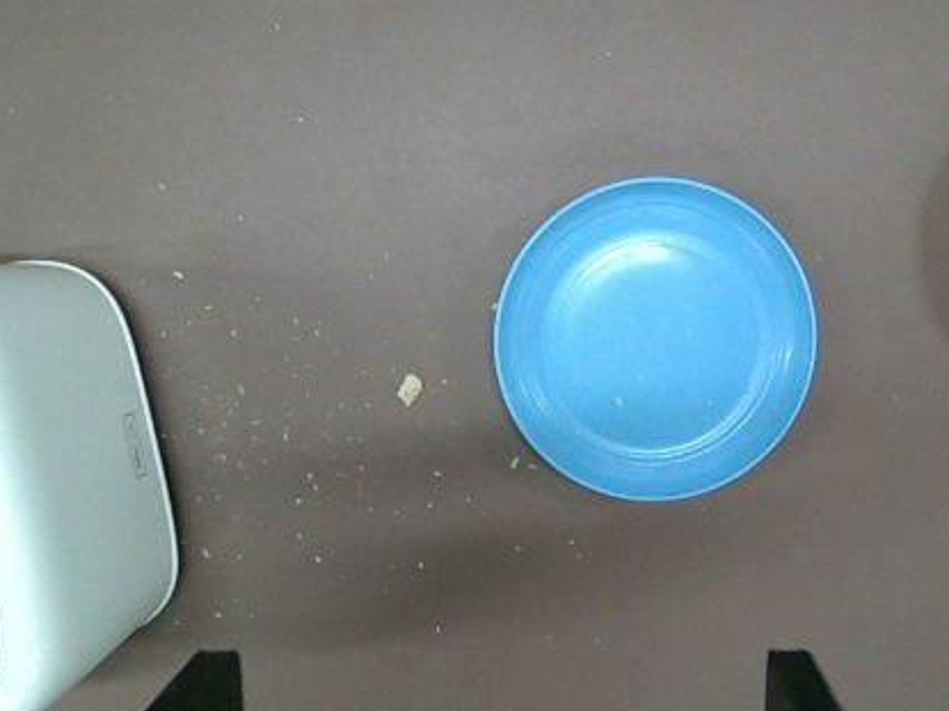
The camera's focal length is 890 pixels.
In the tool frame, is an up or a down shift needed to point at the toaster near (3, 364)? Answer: up
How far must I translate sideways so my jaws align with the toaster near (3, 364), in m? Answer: 0.245 metres to the left
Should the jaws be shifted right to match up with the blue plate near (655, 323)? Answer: yes
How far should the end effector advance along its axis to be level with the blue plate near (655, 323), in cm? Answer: 39.5 centimetres
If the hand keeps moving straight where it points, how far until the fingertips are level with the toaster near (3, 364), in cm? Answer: 23.9 centimetres
